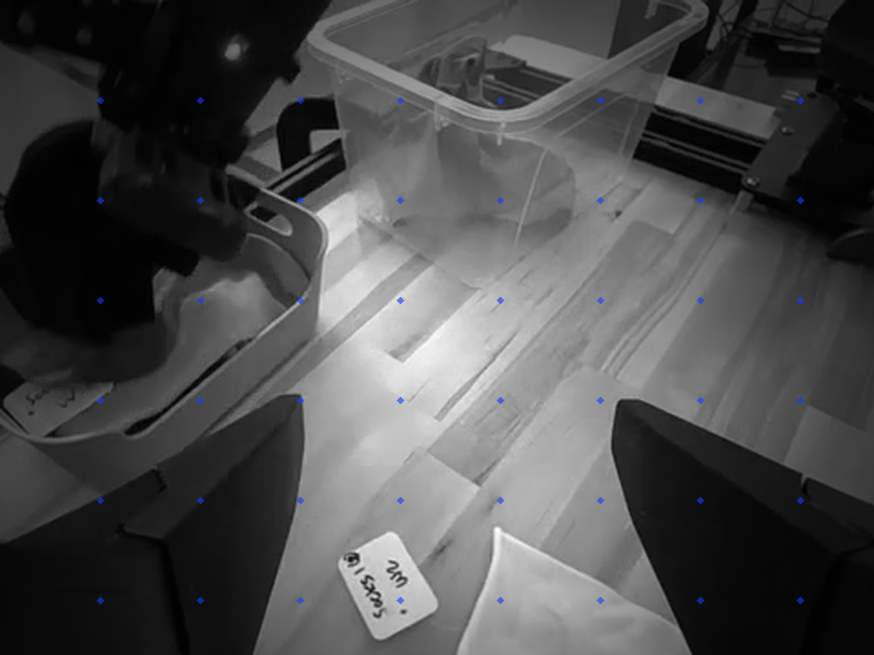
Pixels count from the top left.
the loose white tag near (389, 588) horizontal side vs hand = left
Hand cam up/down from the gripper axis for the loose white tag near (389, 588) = down
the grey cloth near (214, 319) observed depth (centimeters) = 34.6
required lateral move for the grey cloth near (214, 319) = left
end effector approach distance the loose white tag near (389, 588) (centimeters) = 13.7
